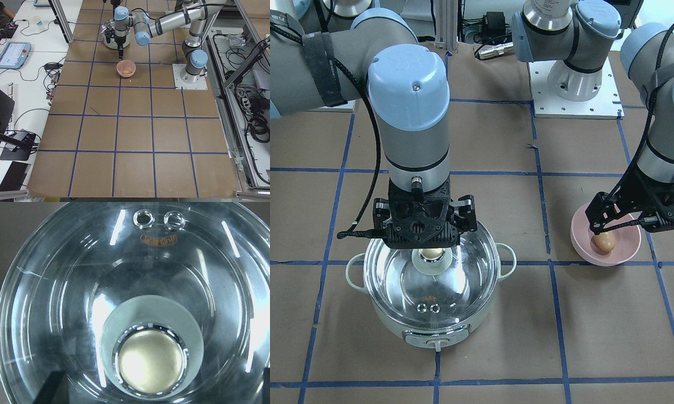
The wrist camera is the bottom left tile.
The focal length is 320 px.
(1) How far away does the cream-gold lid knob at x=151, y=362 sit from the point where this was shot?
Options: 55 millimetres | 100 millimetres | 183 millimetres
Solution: 183 millimetres
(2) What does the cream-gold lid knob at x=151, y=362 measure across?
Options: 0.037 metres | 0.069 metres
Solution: 0.037 metres
